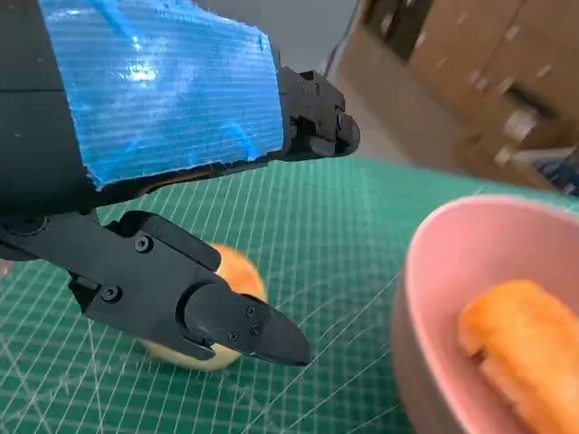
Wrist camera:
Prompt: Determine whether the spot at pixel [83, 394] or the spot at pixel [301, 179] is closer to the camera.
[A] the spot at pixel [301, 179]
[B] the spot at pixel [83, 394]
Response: [B]

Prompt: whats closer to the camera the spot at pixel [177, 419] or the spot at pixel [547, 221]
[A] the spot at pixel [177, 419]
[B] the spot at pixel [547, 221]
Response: [A]

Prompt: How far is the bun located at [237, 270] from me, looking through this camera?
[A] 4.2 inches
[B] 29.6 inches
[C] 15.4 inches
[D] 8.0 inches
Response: [D]

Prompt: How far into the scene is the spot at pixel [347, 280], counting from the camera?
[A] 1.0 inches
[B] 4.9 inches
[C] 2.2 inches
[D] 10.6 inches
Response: [D]

